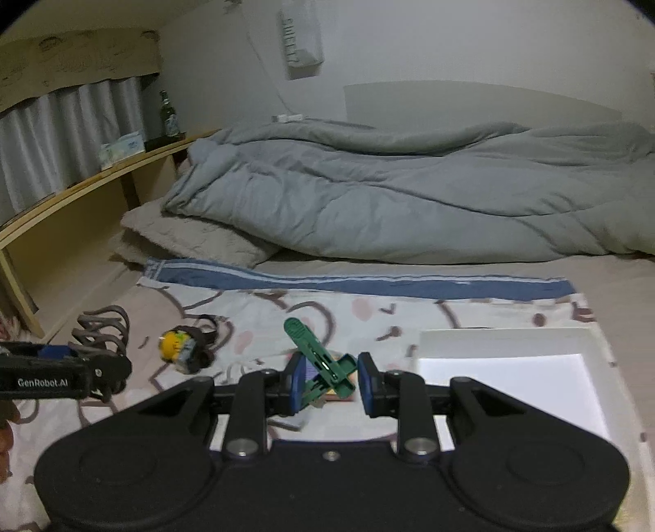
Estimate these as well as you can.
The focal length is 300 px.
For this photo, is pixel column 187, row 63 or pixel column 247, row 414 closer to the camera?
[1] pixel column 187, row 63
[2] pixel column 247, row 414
[2] pixel column 247, row 414
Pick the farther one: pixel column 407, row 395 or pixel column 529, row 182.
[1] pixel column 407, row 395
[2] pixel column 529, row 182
[2] pixel column 529, row 182
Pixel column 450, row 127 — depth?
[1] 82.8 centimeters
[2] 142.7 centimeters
[1] 82.8 centimeters
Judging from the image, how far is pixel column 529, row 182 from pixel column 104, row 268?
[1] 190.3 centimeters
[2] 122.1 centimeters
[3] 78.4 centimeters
[2] 122.1 centimeters
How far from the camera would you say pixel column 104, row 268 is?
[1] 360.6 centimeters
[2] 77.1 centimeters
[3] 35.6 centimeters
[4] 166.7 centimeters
[2] 77.1 centimeters
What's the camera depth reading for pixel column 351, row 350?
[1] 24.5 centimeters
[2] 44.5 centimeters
[2] 44.5 centimeters
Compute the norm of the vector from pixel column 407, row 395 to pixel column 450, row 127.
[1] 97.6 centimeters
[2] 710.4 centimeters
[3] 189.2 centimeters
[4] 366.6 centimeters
[1] 97.6 centimeters
